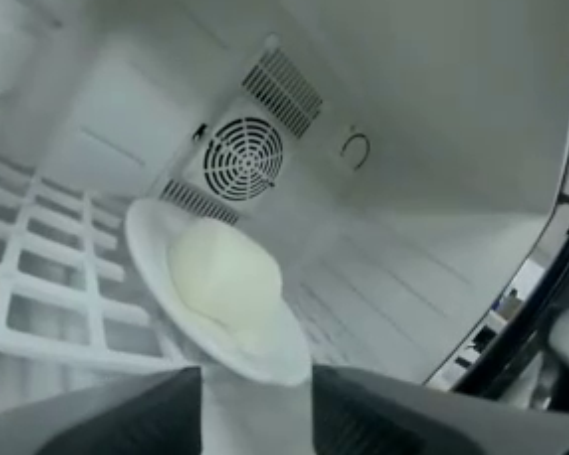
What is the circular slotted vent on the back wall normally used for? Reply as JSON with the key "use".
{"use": "letting air circulate"}
ok so the spot at x=154, y=183 and the spot at x=172, y=6, which one is further away from the camera in this shot
the spot at x=154, y=183
How far does the camera sit from the spot at x=90, y=153, in inches?
7.7in
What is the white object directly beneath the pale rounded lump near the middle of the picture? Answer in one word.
Plate
What's the depth of the spot at x=540, y=303 in this frame, in inches?
9.3in
Give the depth of the round fan vent @ x=241, y=153 relative to the camera. I need it in inches.
10.0in
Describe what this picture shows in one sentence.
A white plate holding a pale rounded lump sits beside a white grid shelf inside what looks like a fridge or freezer, with a round fan vent on the back wall and dark gripper fingers at the bottom edge.
